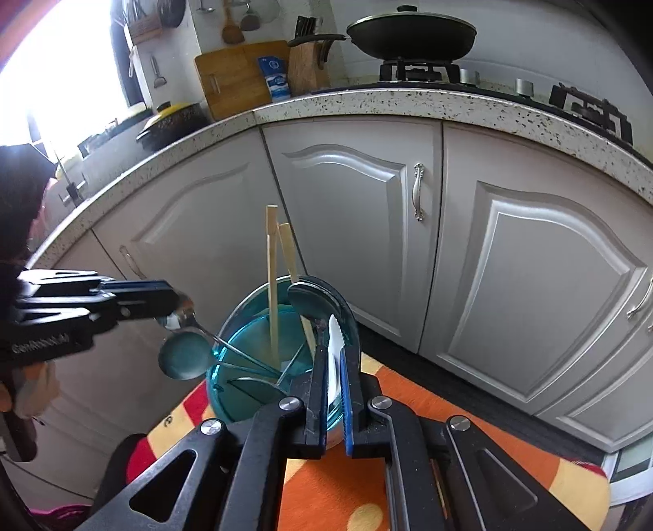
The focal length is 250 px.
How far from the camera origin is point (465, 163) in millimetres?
294

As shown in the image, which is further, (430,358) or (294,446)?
(430,358)

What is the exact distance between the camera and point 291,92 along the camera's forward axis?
2.342ft

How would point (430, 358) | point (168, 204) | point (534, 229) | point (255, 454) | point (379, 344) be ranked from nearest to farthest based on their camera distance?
1. point (255, 454)
2. point (534, 229)
3. point (168, 204)
4. point (430, 358)
5. point (379, 344)

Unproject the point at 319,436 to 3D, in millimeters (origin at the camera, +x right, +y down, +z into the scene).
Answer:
(-3, 46, 69)

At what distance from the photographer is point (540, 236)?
0.885ft

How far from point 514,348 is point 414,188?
0.40 meters

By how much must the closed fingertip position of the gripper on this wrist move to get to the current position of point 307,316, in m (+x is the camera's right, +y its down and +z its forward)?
(-0.016, -0.018, 0.046)

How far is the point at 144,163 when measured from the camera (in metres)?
0.35

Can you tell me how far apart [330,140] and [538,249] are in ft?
1.38

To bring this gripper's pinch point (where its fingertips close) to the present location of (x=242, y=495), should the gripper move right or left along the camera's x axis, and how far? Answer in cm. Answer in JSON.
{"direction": "left", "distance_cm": 2.1}

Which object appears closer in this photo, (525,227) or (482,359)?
(525,227)

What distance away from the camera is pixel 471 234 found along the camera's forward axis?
0.37 m

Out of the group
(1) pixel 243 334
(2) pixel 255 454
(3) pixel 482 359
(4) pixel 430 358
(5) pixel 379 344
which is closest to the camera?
(2) pixel 255 454

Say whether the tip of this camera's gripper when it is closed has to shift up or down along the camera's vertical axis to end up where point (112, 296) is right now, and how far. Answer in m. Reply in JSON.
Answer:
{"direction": "up", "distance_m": 0.033}

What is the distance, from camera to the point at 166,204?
0.44 metres

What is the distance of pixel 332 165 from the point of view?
1.561 feet

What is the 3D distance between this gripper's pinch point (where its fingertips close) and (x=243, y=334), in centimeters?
10.7

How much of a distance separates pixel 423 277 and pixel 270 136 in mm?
492

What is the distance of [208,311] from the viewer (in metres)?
0.65

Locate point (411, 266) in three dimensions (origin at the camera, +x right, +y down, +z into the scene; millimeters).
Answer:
(179, -51, 522)

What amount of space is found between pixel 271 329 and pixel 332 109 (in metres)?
0.37

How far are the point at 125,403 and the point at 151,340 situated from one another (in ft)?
0.80

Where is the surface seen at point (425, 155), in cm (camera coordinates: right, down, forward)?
(15.0, -20.8, 32.9)

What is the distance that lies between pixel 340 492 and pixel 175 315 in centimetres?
21.9

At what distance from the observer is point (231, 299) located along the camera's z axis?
2.300ft

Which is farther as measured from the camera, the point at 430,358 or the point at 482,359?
the point at 430,358
